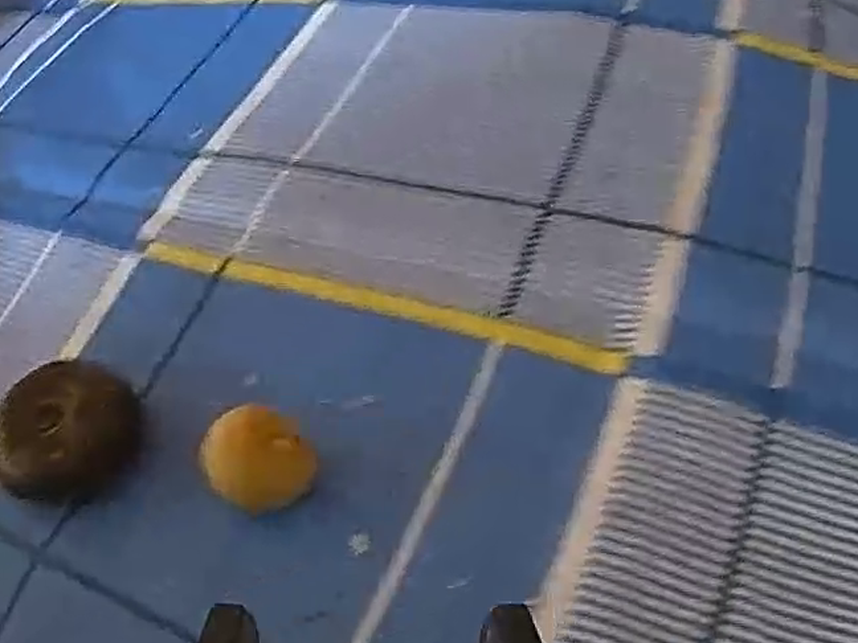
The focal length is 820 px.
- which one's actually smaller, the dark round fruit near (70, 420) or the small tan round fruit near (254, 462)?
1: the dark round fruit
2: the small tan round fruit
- 2
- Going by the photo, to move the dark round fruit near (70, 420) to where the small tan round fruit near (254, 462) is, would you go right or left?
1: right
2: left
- 1
